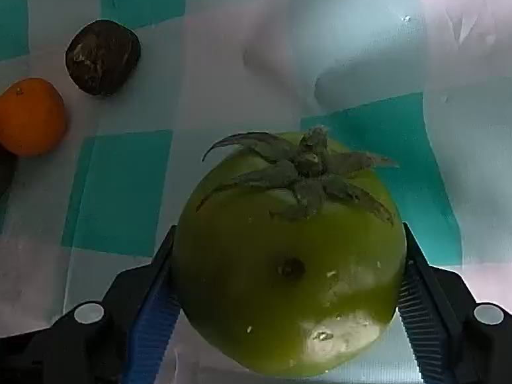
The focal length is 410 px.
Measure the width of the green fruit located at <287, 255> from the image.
5.4 cm
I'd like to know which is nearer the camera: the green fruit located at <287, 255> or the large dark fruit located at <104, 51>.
the green fruit
